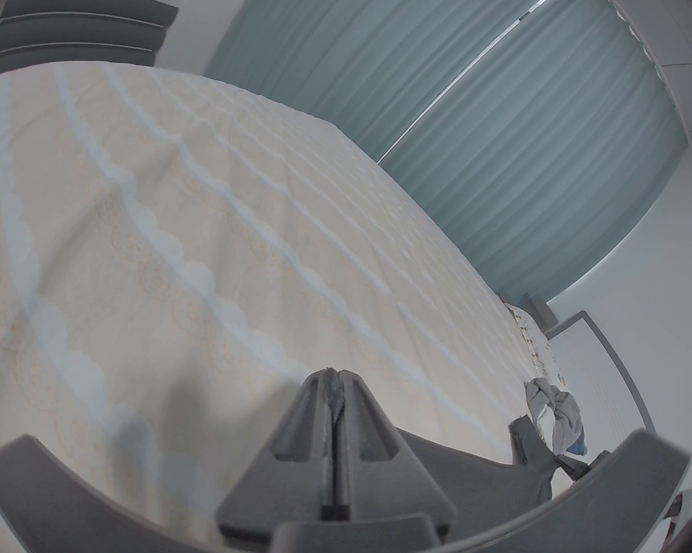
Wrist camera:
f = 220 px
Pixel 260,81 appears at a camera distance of 123.6 cm.
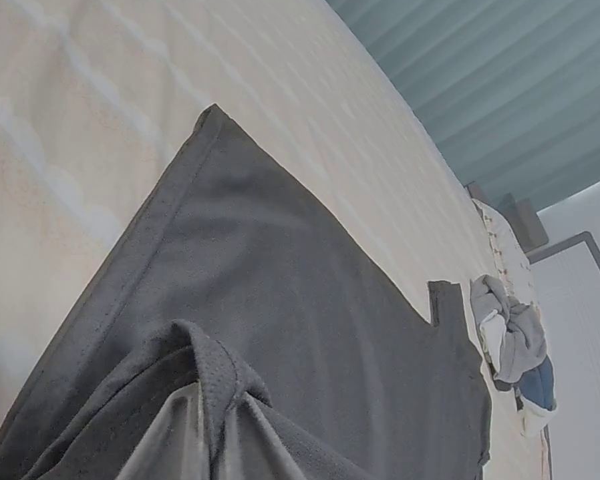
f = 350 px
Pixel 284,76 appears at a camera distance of 42.4 cm.
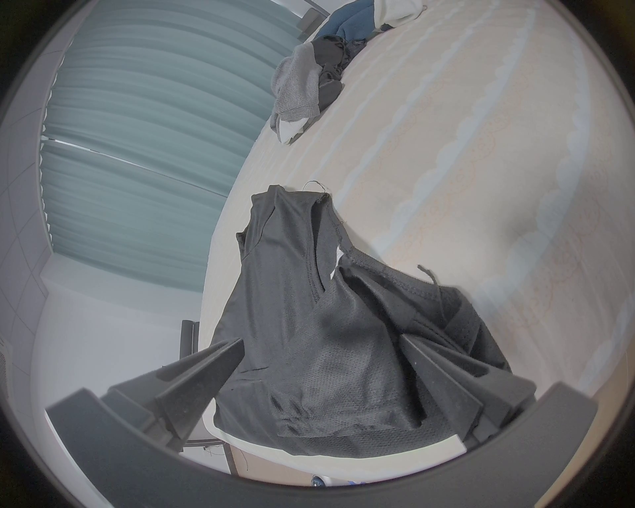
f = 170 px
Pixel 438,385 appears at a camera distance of 5.2 cm.
